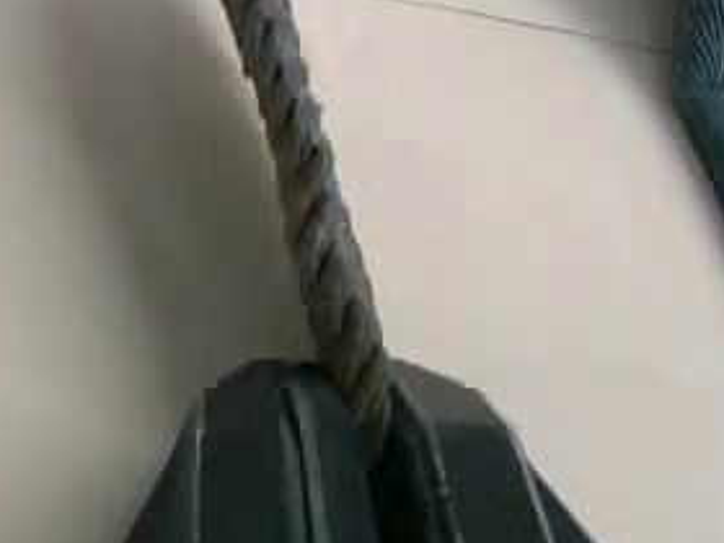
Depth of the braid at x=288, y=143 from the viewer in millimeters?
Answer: 91 millimeters
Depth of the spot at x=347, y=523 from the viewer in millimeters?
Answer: 65 millimeters
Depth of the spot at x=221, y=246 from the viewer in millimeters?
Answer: 112 millimeters
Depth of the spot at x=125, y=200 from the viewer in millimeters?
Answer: 112 millimeters
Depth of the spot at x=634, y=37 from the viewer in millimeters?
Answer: 163 millimeters
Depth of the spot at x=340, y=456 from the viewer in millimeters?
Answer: 70 millimeters
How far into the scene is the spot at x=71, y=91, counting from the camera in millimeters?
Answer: 120 millimeters
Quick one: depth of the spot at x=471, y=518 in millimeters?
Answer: 64 millimeters
